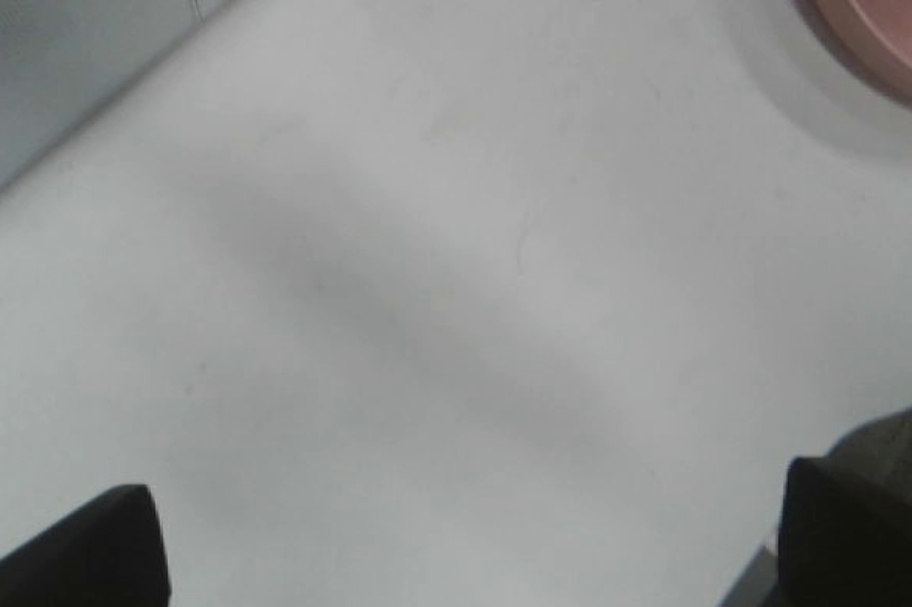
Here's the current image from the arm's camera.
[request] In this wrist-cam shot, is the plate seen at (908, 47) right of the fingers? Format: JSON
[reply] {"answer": true}
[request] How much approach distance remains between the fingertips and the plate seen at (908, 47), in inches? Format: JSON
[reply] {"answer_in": 11.9}
